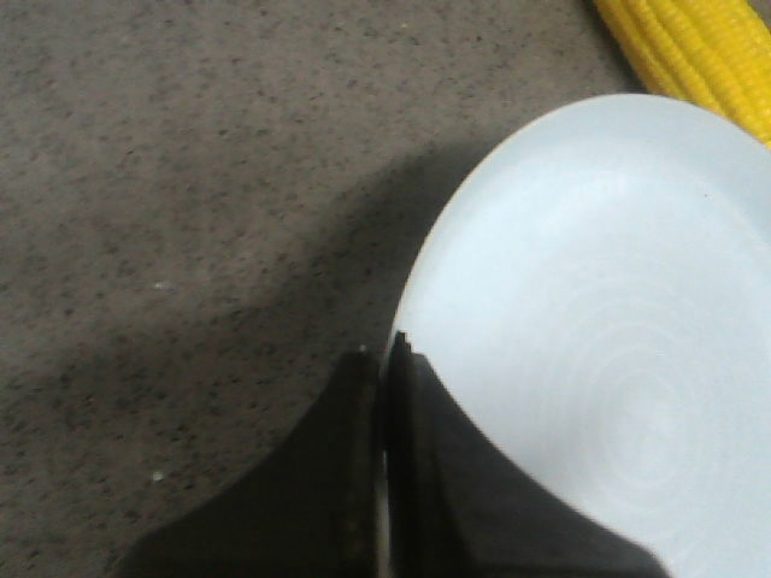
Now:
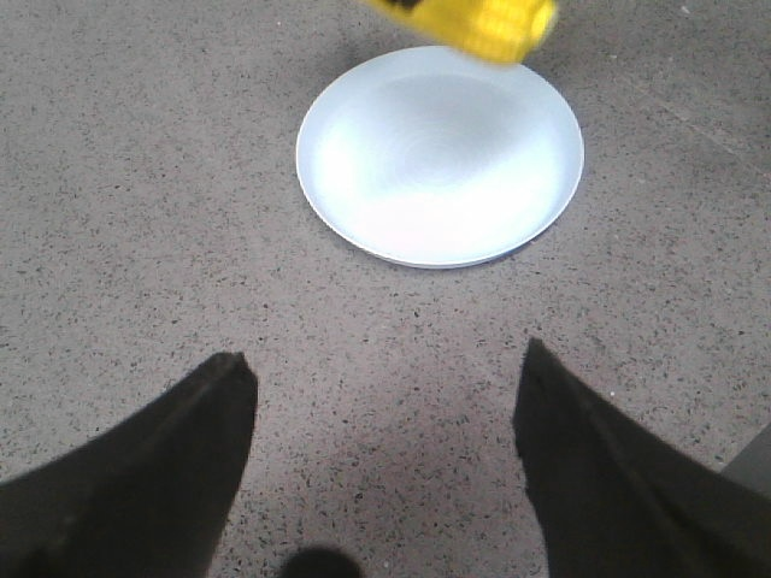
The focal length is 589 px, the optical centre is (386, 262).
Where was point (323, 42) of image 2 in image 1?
[412, 64]
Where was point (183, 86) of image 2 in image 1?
[131, 81]
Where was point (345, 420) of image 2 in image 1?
out of view
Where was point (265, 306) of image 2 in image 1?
out of view
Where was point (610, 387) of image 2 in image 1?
out of view
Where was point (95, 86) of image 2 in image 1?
out of view
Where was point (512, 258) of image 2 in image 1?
out of view
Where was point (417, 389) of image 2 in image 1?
out of view
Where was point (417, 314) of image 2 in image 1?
out of view
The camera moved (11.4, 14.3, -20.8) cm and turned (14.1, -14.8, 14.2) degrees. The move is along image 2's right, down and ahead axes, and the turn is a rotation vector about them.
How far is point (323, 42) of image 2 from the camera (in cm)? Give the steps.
In image 1: (412, 64)
Lens distortion: small
Without the rotation = (412, 64) rotated by (-14.1, 14.8, -14.2) degrees = (531, 192)
Disparity in x = 531 - 323 = 208 px
Pixels from centre = 531 - 386 = 145 px
Depth = (focal length * move right - pixels from centre * move ahead) / disparity = (589 * 11.4 - 145 * (-20.8)) / 208 = (6714.6 - (-3016)) / 208 = 9730.6 / 208 = 46.8 cm
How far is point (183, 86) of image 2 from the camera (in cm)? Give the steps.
In image 1: (131, 81)
Lens distortion: small
Without the rotation = (131, 81) rotated by (-14.1, 14.8, -14.2) degrees = (286, 281)
Disparity in y = 281 - 86 = 195 px
Pixels from centre = 281 - 262 = 19 px
Depth = (focal length * move down - pixels from centre * move ahead) / disparity = (589 * 14.3 - 19 * (-20.8)) / 195 = (8422.7 - (-395.2)) / 195 = 8817.9 / 195 = 45.2 cm
